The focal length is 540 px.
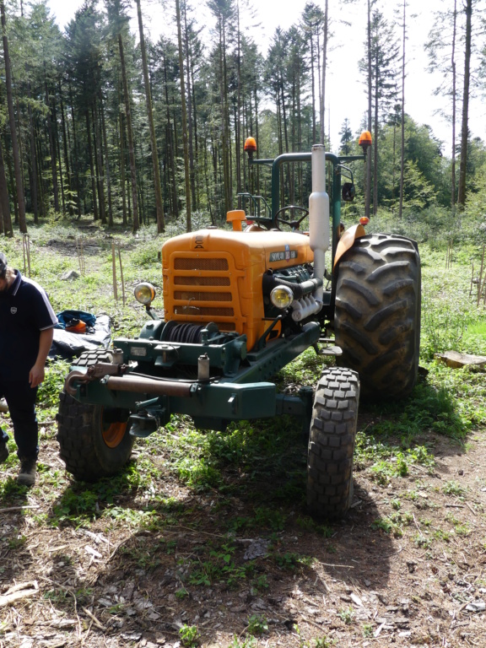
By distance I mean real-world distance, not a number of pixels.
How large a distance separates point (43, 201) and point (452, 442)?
1805 inches

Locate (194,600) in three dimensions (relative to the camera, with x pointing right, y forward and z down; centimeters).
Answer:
(-26, 285, 146)

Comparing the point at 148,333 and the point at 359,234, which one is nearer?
the point at 148,333

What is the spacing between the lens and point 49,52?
35.3 m

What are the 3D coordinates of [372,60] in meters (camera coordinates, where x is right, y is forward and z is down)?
(8.08, 33.66, -16.46)

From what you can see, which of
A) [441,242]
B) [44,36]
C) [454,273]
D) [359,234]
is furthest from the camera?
[44,36]

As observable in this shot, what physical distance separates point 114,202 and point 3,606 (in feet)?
157

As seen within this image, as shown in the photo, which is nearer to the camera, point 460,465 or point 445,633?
point 445,633

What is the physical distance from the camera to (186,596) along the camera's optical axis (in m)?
2.88

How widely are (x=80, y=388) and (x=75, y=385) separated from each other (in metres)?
0.04

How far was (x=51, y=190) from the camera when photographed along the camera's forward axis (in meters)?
47.6

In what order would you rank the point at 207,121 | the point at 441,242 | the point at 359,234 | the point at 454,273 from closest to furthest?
the point at 359,234, the point at 454,273, the point at 441,242, the point at 207,121

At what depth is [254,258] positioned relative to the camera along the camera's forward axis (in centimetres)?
412

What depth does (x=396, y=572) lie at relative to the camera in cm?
309

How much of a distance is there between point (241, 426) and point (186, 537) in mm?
1822

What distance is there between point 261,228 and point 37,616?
4001mm

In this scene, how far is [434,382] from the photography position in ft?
19.6

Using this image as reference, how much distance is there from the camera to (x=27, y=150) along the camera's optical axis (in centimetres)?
4512

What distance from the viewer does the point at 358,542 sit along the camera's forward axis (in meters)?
3.39

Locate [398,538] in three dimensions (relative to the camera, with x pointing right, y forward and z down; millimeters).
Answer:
(987, 3420, 1362)

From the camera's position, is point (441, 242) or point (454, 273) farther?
point (441, 242)

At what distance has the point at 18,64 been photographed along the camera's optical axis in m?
24.7

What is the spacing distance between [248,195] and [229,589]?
3.72m
